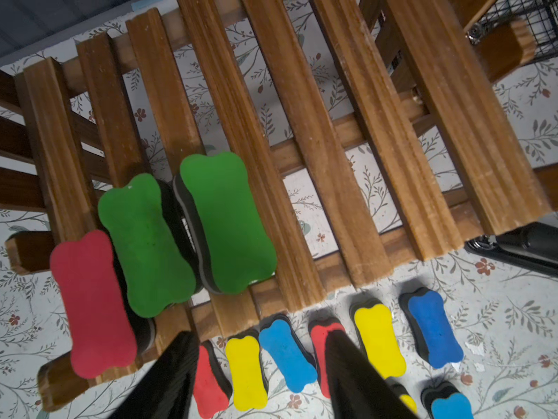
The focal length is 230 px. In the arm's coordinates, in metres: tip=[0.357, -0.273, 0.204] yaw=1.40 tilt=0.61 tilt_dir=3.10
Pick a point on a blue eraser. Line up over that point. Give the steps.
Blue eraser: pixel (294, 361)
Where the gripper would land: (264, 308)
Gap right in the image ≈ 0.024 m
Gap up in the image ≈ -0.081 m
Image right, in the arm's axes = (cos(yaw), sin(yaw)) = (cos(1.40), sin(1.40)) = (0.170, 0.985)
Image up, in the arm's axes = (-sin(yaw), cos(yaw)) = (-0.985, 0.170)
Move = gap right · image right + gap up · image up = 0.024 · (0.170, 0.985) + (-0.081) · (-0.985, 0.170) = (0.084, 0.010) m
Target = tip + move = (0.357, -0.273) + (0.084, 0.010) = (0.441, -0.263) m
Length of the move = √(0.084² + 0.010²) = 0.085 m
Already lined up (within 0.02 m)? 0.085 ≥ 0.02, so no
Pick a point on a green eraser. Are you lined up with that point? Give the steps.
Green eraser: pixel (212, 192)
Where the gripper would land: (264, 308)
Gap right in the image ≈ -0.026 m
Gap up in the image ≈ 0.063 m
Image right, in the arm's axes = (cos(yaw), sin(yaw)) = (cos(1.40), sin(1.40)) = (0.170, 0.985)
Image up, in the arm's axes = (-sin(yaw), cos(yaw)) = (-0.985, 0.170)
Move = gap right · image right + gap up · image up = -0.026 · (0.170, 0.985) + 0.063 · (-0.985, 0.170) = (-0.066, -0.015) m
Target = tip + move = (0.357, -0.273) + (-0.066, -0.015) = (0.291, -0.288) m
Length of the move = √((-0.066)² + (-0.015)²) = 0.068 m
Lined up (within 0.02 m)? 0.068 ≥ 0.02, so no
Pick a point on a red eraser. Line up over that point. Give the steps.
Red eraser: pixel (82, 261)
Where the gripper would land: (264, 308)
Gap right in the image ≈ -0.100 m
Gap up in the image ≈ 0.028 m
Image right, in the arm's axes = (cos(yaw), sin(yaw)) = (cos(1.40), sin(1.40)) = (0.170, 0.985)
Image up, in the arm's axes = (-sin(yaw), cos(yaw)) = (-0.985, 0.170)
Move = gap right · image right + gap up · image up = -0.100 · (0.170, 0.985) + 0.028 · (-0.985, 0.170) = (-0.045, -0.094) m
Target = tip + move = (0.357, -0.273) + (-0.045, -0.094) = (0.312, -0.367) m
Length of the move = √((-0.045)² + (-0.094)²) = 0.104 m
Already lined up (within 0.02 m)? 0.104 ≥ 0.02, so no
